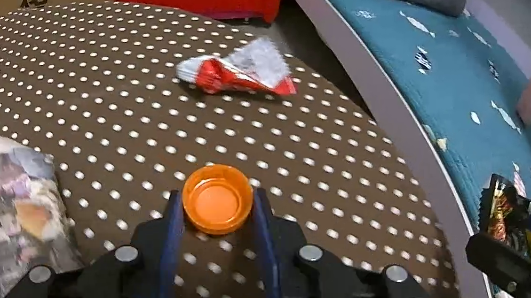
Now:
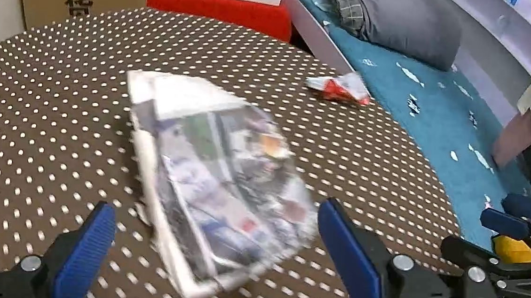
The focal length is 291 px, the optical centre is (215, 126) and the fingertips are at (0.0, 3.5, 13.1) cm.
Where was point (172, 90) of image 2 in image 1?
out of view
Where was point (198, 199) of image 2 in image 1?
out of view
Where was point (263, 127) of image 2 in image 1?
[19, 190]
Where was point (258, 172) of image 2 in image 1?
[11, 263]
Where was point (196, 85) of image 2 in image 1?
out of view
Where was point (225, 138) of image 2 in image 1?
out of view
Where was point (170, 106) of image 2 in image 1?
out of view
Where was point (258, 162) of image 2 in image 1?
[15, 245]
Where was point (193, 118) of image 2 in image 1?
out of view
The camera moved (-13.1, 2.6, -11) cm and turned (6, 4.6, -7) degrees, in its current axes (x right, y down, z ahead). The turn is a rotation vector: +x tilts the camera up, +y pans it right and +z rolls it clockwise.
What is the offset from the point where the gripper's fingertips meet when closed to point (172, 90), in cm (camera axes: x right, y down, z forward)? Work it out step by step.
Same point in image 1: out of view, so can't triangulate
Depth by eye ~ 18.4 cm
Right of the camera = (x - centre x) * depth / focal length = (172 - 215) * 18.4 / 291 = -2.7 cm
Down from the camera = (y - centre y) * depth / focal length = (90 - 126) * 18.4 / 291 = -2.3 cm
From the fingertips = (right, down, depth) - fingertips = (-2.7, -2.3, 18.4) - (0.0, 3.5, 13.1) = (-2.7, -5.8, 5.3) cm
Would closing now pinch that exact spot? no
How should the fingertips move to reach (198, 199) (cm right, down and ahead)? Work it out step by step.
Same point in image 1: out of view, so can't triangulate
Depth by eye ~ 16.8 cm
Right of the camera = (x - centre x) * depth / focal length = (198 - 215) * 16.8 / 291 = -1.0 cm
Down from the camera = (y - centre y) * depth / focal length = (199 - 126) * 16.8 / 291 = 4.2 cm
From the fingertips = (right, down, depth) - fingertips = (-1.0, 4.2, 16.8) - (0.0, 3.5, 13.1) = (-1.0, 0.7, 3.7) cm
Would closing now pinch that exact spot? no
